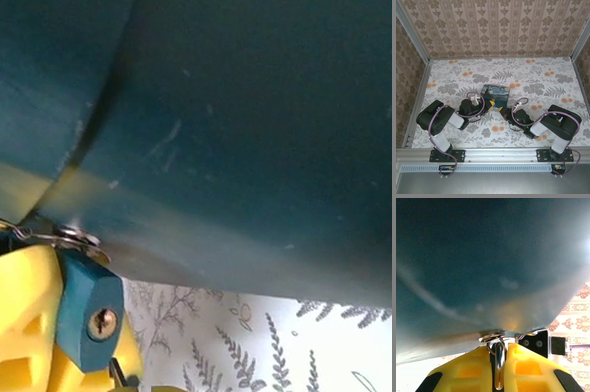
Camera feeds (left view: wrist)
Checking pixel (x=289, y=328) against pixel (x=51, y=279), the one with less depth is pixel (x=51, y=279).
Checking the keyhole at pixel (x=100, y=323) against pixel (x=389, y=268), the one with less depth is pixel (x=389, y=268).
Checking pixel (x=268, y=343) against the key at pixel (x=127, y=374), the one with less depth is the key at pixel (x=127, y=374).
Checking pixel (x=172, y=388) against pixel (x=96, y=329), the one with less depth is pixel (x=172, y=388).
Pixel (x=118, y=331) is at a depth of 12.1 centimeters.
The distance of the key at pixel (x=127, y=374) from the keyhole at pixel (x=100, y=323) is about 2.7 centimeters.
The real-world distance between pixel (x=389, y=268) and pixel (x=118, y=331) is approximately 7.3 centimeters.
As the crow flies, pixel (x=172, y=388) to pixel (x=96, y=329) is 3.7 centimeters.
